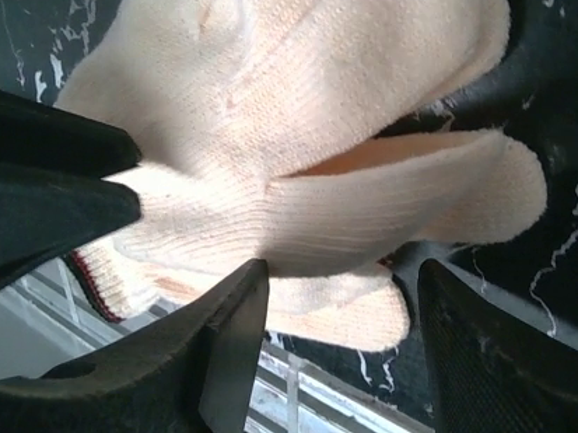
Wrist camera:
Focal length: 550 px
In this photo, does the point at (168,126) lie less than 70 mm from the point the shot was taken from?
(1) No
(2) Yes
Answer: 1
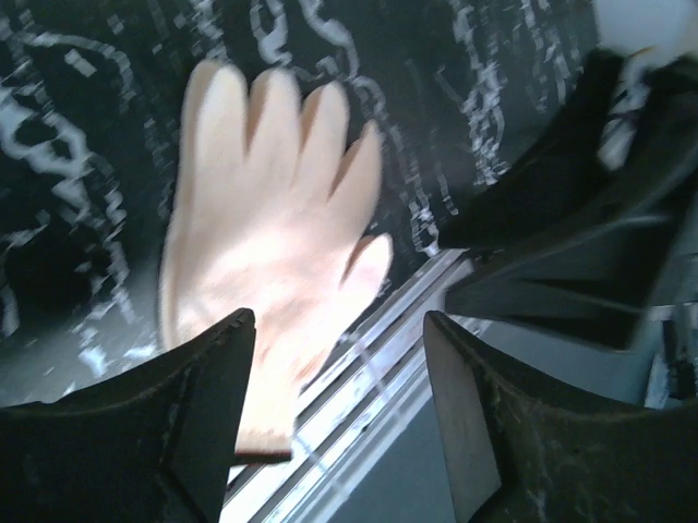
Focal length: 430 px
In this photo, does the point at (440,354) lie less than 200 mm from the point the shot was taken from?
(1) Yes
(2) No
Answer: 1
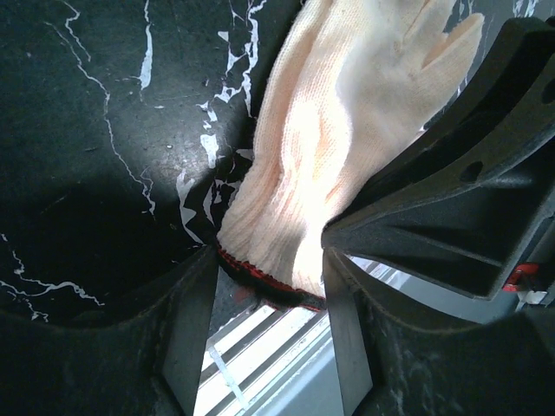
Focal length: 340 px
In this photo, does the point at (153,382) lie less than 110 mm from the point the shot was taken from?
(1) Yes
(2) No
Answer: 1
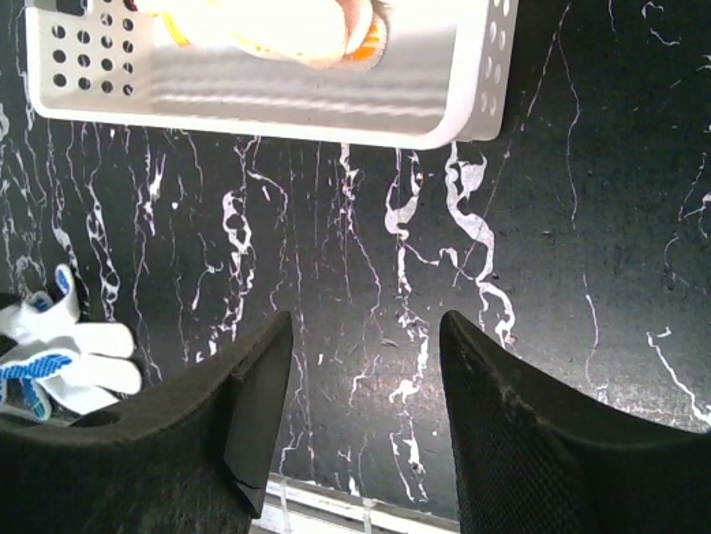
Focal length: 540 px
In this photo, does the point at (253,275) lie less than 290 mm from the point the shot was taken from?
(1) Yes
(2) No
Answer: 2
